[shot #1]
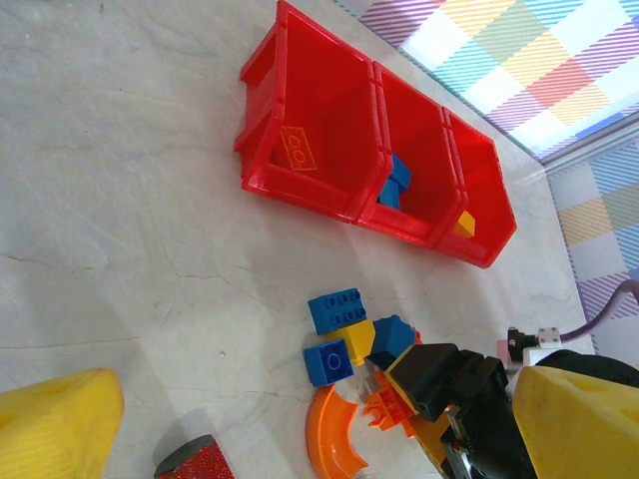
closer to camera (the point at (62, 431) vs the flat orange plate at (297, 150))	point at (62, 431)
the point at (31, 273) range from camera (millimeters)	238
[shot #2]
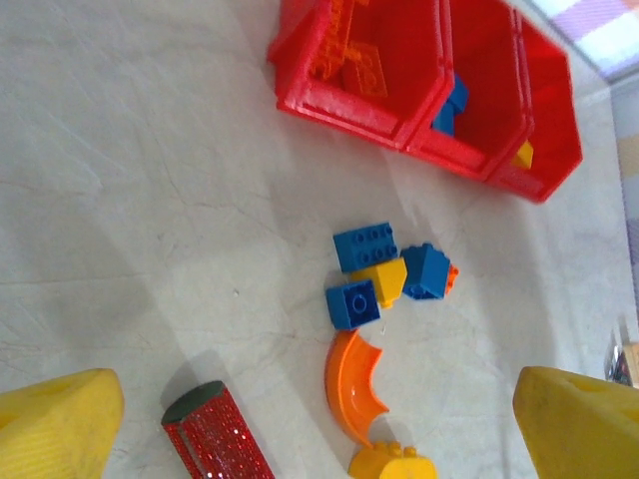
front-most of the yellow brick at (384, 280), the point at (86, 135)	point at (86, 135)
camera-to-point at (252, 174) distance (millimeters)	286
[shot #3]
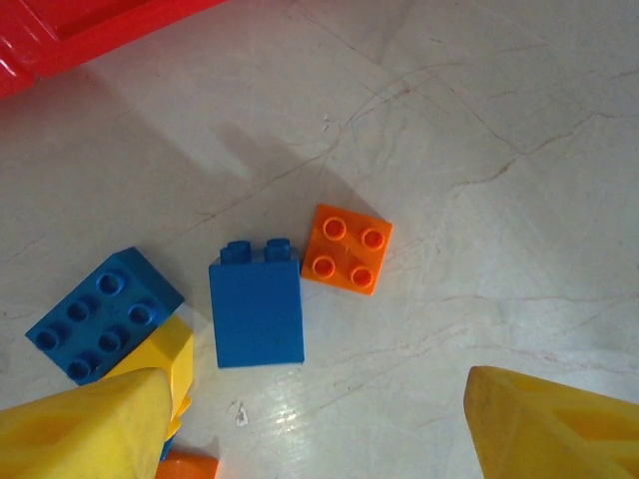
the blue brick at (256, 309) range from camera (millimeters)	140
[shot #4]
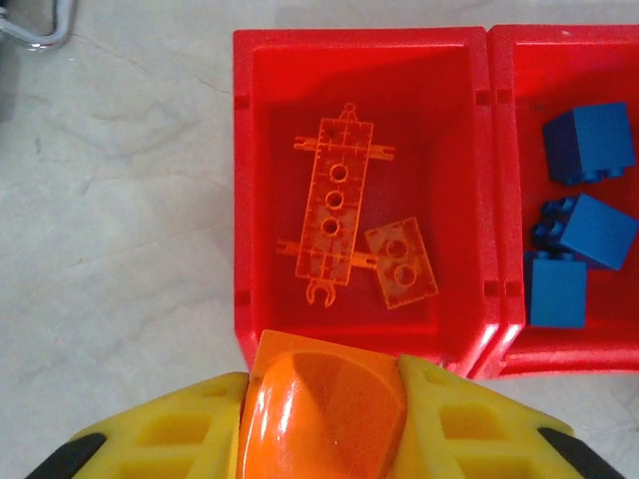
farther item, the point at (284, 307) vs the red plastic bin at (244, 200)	point at (284, 307)
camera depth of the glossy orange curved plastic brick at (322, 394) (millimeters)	75
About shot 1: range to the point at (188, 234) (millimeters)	310
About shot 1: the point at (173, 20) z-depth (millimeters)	378
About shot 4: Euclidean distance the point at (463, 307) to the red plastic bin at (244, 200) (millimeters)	120
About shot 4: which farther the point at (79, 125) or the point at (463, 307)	point at (79, 125)
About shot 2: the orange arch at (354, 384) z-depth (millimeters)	290
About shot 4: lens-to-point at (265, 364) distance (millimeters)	75
